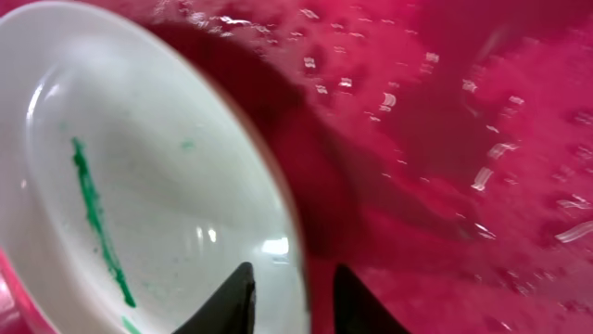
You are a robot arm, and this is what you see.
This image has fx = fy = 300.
closer to viewer pixel [69, 122] vs pixel [459, 114] - Pixel [459, 114]
pixel [21, 254] depth value - 0.165 m
farther from lens, pixel [495, 261] or pixel [164, 134] - Pixel [164, 134]
dist pixel [69, 122] to pixel [283, 300] - 0.124 m
distance from camera to pixel [283, 300] - 0.112 m
distance camera to pixel [432, 303] - 0.098 m
